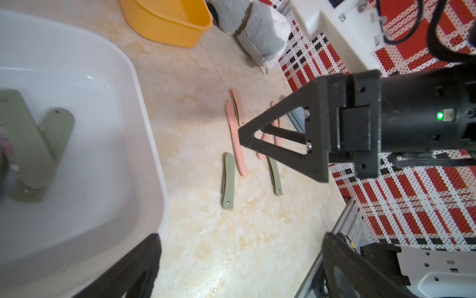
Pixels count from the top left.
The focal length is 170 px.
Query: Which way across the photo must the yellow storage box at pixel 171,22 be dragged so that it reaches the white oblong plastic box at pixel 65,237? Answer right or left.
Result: left
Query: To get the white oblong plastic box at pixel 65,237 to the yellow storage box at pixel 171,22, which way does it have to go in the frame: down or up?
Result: up
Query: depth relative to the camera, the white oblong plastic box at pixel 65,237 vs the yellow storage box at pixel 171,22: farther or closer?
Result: closer
